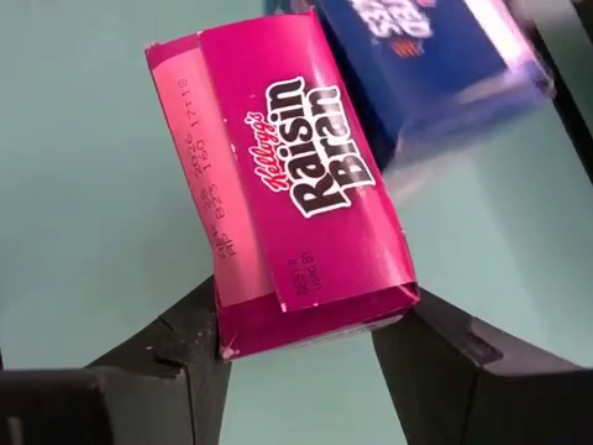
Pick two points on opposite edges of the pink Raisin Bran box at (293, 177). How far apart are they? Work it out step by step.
Actual size ≈ 3.6 cm
Endpoints: (195, 202), (371, 158)
Size in the image = √((371 − 195)² + (202 − 158)²) = 181 px
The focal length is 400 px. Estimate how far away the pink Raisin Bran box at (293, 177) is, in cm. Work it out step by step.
Depth = focal length × actual size / size in the image = 400 × 3.6 / 181 = 8.0 cm
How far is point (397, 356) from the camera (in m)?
0.087
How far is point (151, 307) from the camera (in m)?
0.189
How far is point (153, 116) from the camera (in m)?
0.209
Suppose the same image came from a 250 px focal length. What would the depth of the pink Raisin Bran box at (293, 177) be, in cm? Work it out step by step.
Depth = focal length × actual size / size in the image = 250 × 3.6 / 181 = 5.0 cm
